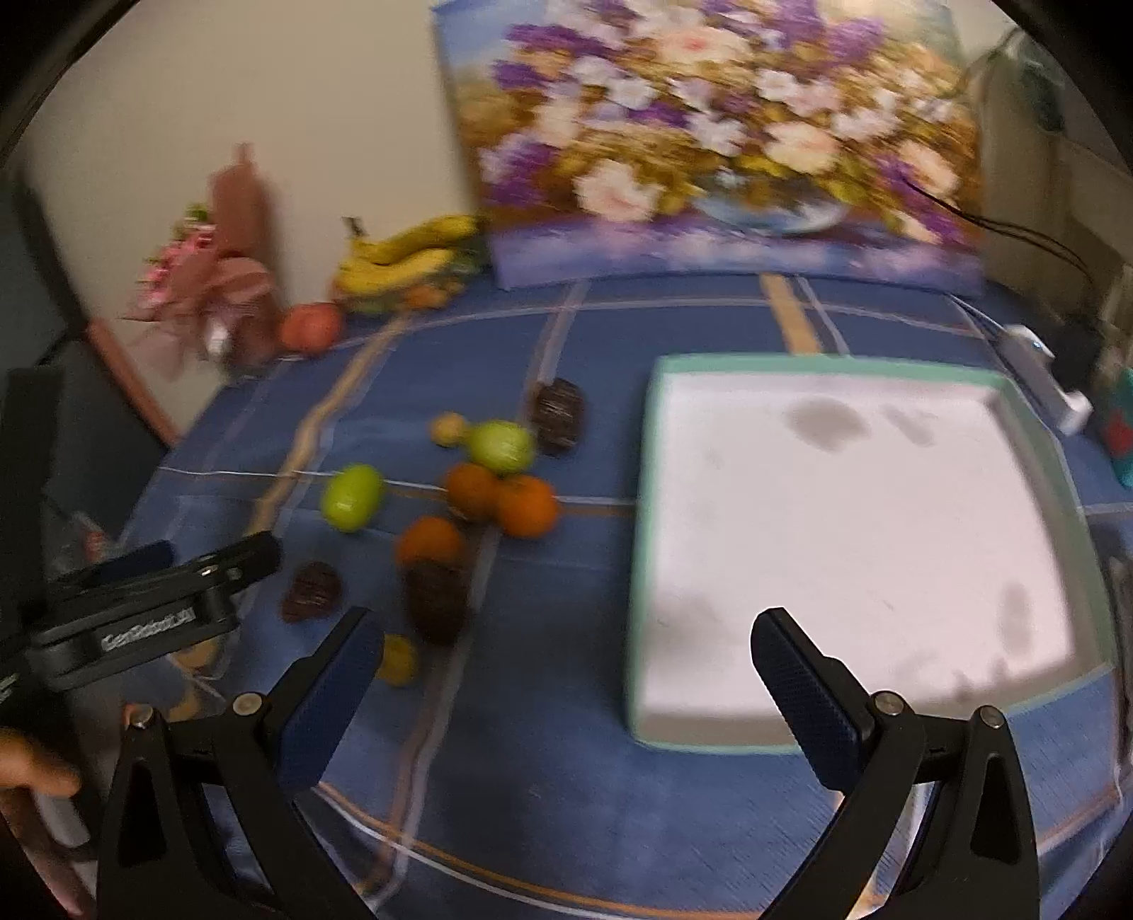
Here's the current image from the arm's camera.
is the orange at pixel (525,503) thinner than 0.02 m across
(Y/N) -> N.
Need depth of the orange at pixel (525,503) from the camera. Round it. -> I'd say 0.23 m.
